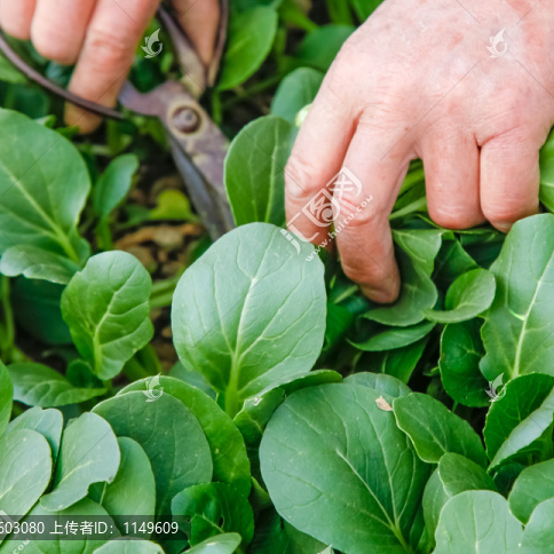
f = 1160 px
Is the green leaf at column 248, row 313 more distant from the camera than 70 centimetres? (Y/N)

N.

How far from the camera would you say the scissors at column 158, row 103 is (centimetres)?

49.7

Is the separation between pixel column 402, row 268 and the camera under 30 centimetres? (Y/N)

N.

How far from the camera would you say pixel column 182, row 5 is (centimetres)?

52.5

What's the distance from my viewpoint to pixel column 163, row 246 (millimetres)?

578

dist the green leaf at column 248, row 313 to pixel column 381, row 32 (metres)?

0.112

